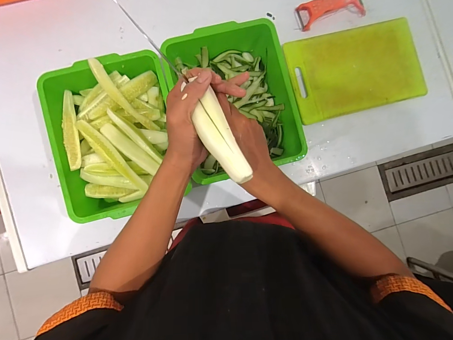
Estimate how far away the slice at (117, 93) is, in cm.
46.1
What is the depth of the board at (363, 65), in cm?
57.2
